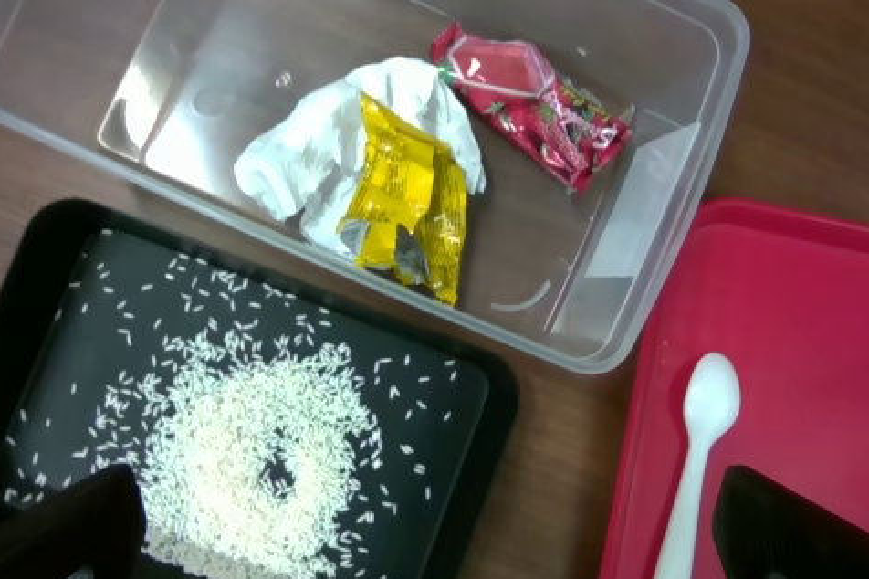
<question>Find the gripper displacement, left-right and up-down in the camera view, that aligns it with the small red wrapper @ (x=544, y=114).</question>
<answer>Right 6.2 cm, up 1.2 cm.</answer>
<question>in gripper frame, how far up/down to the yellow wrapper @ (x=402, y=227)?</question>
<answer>Down 3.9 cm.</answer>
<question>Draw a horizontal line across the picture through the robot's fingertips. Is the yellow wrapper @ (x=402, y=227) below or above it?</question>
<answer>Above.</answer>
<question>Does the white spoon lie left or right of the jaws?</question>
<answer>Right.</answer>
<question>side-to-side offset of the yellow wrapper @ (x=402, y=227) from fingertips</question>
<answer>Left 1.7 cm.</answer>
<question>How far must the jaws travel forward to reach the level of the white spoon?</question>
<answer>21.6 cm.</answer>
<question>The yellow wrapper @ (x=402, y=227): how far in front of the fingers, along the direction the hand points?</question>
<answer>22.6 cm.</answer>
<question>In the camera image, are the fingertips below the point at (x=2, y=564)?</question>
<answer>No.</answer>
